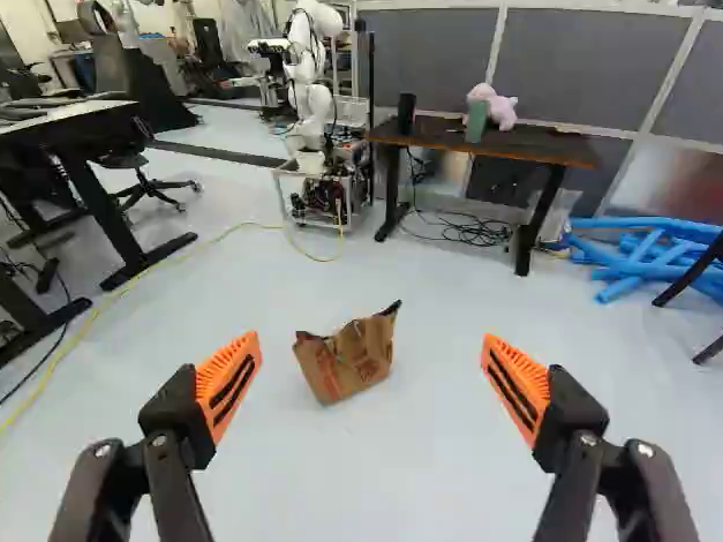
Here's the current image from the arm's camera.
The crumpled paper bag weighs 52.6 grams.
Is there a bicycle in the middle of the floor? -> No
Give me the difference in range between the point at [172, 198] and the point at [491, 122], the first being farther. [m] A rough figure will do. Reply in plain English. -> The gap is 0.6 meters.
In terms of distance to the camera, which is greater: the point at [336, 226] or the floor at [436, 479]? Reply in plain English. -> Farther: the point at [336, 226]
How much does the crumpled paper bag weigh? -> 52.6 grams
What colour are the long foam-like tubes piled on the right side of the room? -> Blue
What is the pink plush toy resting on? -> The table by the wall
